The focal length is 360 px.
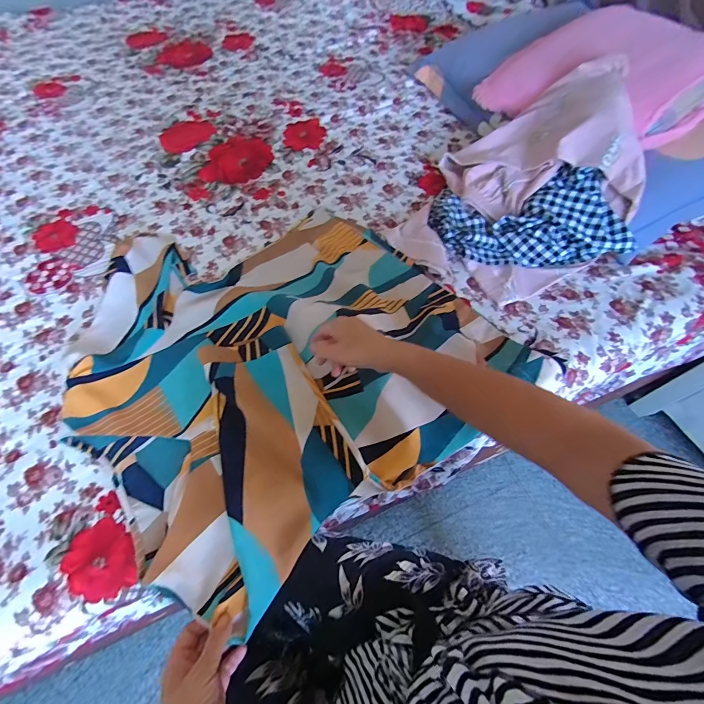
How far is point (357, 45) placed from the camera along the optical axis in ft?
3.64

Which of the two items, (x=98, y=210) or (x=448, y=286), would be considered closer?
(x=448, y=286)

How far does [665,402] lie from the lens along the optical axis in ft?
3.15

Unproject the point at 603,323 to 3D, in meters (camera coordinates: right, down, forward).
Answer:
(0.400, -0.046, 0.576)

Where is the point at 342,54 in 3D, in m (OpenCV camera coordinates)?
(-0.029, -0.882, 1.074)

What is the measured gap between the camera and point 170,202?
73.3 cm

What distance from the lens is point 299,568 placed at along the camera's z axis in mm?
448

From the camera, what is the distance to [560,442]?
32.9 centimetres

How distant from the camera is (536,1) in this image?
1.05 m

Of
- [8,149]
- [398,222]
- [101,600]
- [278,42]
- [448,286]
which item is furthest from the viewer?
[278,42]

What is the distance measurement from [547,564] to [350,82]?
4.310 ft

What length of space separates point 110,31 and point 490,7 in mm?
1210

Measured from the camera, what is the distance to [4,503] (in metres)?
0.44

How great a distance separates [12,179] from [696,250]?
1.35 meters

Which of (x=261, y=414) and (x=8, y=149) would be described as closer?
(x=261, y=414)

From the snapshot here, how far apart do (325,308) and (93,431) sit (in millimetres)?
351

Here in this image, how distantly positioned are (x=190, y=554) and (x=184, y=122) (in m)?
0.95

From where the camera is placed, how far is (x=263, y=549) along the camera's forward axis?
0.43 metres

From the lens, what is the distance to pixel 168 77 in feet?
3.31

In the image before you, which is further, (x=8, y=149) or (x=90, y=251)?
(x=8, y=149)

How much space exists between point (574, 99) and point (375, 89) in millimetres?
519

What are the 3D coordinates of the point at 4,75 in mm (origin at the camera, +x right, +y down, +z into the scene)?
(-961, -766, 1003)

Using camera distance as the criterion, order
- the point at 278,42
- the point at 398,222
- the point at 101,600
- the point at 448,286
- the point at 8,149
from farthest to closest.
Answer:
the point at 278,42 > the point at 8,149 > the point at 398,222 > the point at 448,286 > the point at 101,600
